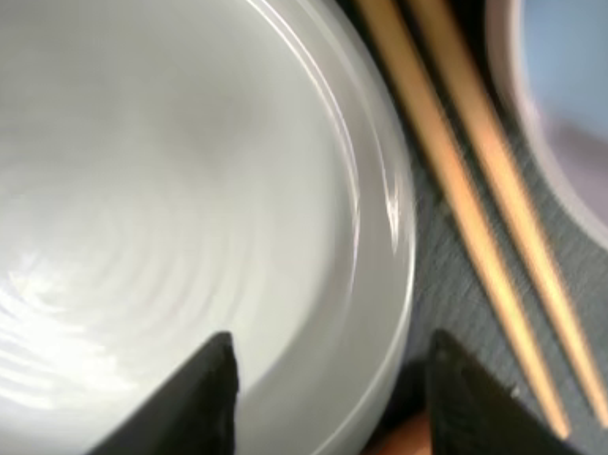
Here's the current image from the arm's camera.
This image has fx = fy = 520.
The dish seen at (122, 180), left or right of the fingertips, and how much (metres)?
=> 0.057m left
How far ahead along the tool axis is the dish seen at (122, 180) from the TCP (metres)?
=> Around 0.054m
